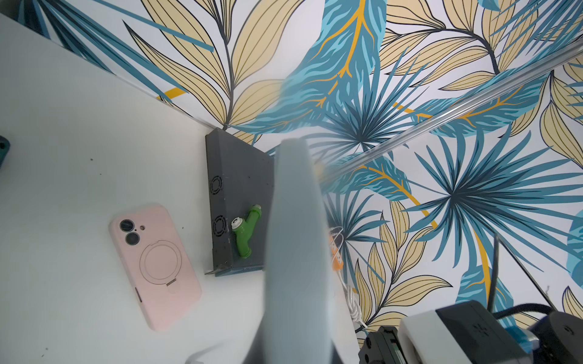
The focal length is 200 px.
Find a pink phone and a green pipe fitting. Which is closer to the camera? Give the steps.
Pink phone: pixel (144, 235), depth ≈ 28.4 cm
Green pipe fitting: pixel (243, 226), depth ≈ 36.8 cm
Compare the depths: 28.4 < 36.8
Answer: pink phone
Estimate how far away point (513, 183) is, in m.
0.612
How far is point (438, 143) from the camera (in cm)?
74.8
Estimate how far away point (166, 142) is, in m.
0.383
